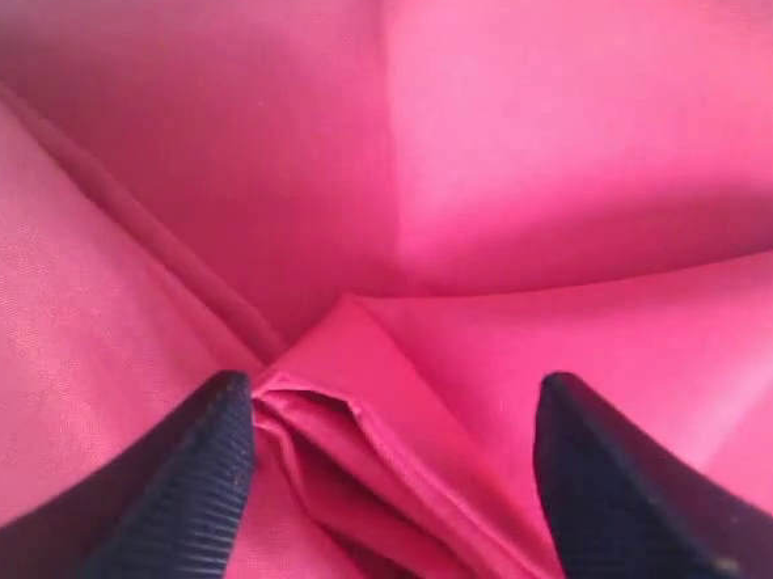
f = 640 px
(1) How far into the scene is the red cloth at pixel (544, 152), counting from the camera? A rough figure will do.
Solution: Its depth is about 19 centimetres.
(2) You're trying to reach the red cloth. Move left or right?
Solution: Easy: right.
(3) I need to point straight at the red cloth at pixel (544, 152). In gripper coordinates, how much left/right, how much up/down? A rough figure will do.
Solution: Move the gripper 5 centimetres to the right and 3 centimetres up.
